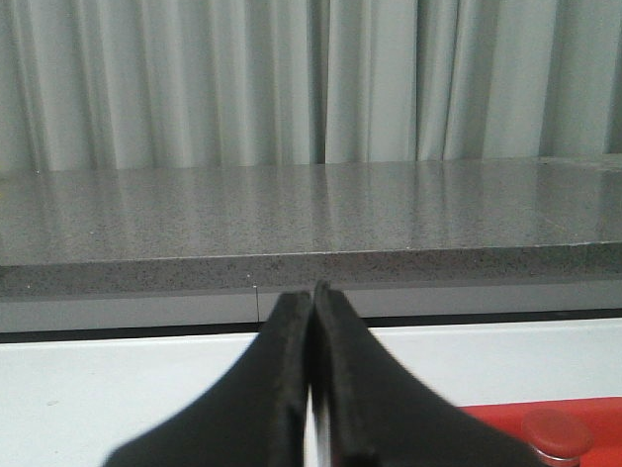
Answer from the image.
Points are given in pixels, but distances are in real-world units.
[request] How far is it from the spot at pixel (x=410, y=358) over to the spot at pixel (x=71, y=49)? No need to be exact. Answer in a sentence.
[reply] distance from the spot at pixel (x=410, y=358) to the spot at pixel (x=71, y=49) is roughly 95 cm
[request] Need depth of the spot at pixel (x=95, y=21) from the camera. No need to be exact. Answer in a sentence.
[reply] From where the picture was taken, the spot at pixel (x=95, y=21) is about 100 cm away.
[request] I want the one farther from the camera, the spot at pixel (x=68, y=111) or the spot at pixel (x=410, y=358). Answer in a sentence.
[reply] Of the two, the spot at pixel (x=68, y=111) and the spot at pixel (x=410, y=358), the farther is the spot at pixel (x=68, y=111).
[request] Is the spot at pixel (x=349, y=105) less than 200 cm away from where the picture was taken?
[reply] Yes.
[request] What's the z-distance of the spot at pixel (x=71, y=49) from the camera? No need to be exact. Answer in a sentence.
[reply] From the viewpoint of this photo, the spot at pixel (x=71, y=49) is 103 cm away.
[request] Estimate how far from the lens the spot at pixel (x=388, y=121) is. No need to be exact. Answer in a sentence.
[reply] Seen from the camera, the spot at pixel (x=388, y=121) lies at a depth of 105 cm.
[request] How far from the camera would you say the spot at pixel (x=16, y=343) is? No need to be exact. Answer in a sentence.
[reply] The range from the camera to the spot at pixel (x=16, y=343) is 58 cm.
